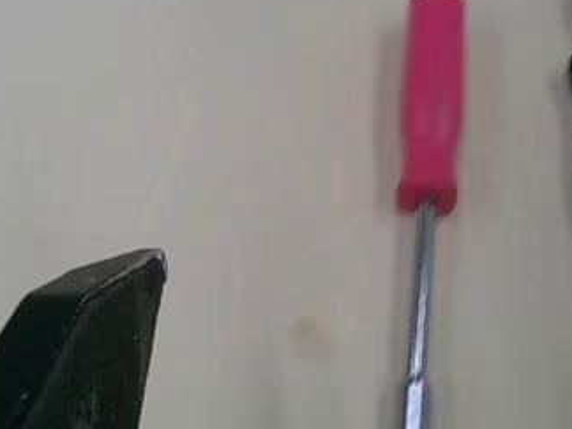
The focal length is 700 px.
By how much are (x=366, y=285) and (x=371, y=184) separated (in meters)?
0.04

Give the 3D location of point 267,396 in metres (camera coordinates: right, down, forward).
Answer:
(-0.004, 0.048, 0.184)

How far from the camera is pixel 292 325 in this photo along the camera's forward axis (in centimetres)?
19.4

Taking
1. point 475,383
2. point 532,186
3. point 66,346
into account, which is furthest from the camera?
point 532,186

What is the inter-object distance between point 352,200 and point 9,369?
15.6 cm

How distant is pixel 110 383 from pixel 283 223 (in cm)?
13.5

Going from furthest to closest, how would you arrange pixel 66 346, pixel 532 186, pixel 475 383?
pixel 532 186, pixel 475 383, pixel 66 346

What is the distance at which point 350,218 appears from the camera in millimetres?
212

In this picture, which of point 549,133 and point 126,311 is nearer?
point 126,311

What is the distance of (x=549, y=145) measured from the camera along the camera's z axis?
22.0 centimetres

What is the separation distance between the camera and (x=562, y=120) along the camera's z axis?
225mm

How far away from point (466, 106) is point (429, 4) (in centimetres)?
3.6

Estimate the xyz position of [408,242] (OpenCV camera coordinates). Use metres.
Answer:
(0.036, 0.008, 0.204)

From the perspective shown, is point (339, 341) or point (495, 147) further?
point (495, 147)

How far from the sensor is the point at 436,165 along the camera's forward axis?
0.20 meters

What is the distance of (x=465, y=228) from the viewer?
206 mm

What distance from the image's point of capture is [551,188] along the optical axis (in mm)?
210

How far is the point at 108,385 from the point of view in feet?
0.26

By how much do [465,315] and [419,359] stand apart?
0.064ft

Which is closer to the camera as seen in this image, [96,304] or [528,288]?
[96,304]

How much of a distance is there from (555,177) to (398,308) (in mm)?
68

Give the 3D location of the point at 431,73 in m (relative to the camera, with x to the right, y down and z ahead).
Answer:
(0.045, -0.043, 0.211)

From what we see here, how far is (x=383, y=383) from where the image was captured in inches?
7.14
